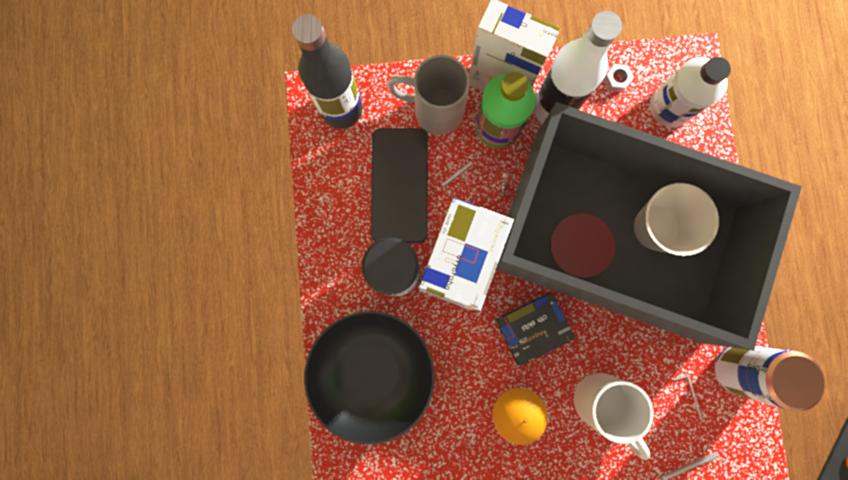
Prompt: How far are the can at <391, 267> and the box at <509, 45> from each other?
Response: about 285 mm

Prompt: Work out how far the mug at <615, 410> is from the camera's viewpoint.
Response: about 742 mm

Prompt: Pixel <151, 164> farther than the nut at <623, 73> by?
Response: about 921 mm

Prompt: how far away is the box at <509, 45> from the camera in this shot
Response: about 640 mm

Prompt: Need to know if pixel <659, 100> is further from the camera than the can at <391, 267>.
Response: yes

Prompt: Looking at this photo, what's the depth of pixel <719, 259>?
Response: about 765 mm

